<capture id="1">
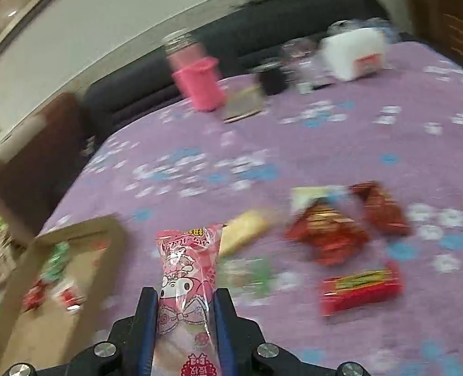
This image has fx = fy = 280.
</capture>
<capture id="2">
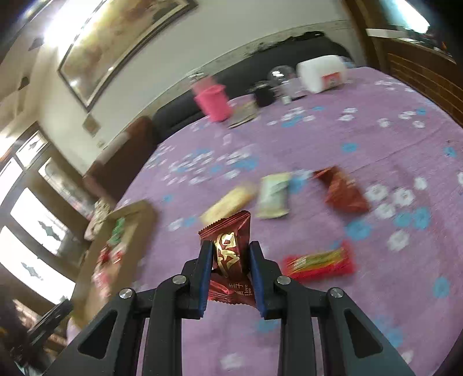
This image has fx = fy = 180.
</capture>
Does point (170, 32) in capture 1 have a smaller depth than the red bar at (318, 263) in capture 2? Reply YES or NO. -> NO
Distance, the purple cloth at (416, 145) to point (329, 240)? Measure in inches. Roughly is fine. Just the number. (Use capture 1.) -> 8
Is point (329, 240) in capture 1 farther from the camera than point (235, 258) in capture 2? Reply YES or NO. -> YES
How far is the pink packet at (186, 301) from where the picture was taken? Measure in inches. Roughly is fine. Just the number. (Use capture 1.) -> 4
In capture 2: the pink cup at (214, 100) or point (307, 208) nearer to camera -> point (307, 208)
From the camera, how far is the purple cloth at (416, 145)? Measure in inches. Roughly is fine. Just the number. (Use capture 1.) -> 12
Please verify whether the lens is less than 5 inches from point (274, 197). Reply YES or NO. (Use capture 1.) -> NO
